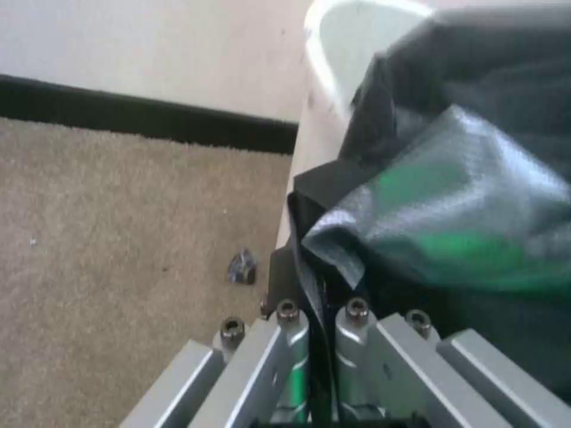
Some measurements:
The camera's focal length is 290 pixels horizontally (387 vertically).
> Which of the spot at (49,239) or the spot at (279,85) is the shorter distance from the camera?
The spot at (49,239)
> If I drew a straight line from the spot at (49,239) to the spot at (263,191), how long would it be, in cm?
29.1 cm
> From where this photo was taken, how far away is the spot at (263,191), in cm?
48.9 cm
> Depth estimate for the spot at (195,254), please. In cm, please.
39.5 cm
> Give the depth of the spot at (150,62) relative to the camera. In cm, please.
43.5 cm
